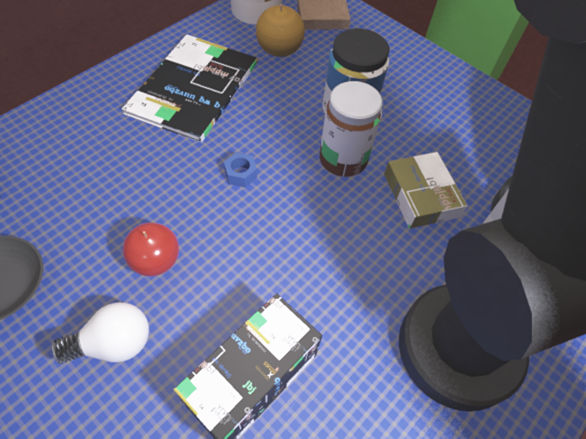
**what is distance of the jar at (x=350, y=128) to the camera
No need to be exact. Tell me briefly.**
Around 55 cm.

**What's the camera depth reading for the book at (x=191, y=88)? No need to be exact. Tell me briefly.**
Somewhere near 70 cm.

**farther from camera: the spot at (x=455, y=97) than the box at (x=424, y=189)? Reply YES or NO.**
YES

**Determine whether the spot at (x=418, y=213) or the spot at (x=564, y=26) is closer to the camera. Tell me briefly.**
The nearer one is the spot at (x=564, y=26).

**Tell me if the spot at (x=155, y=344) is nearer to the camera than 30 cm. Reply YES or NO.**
NO

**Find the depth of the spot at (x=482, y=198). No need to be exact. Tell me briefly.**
Estimated at 63 cm.

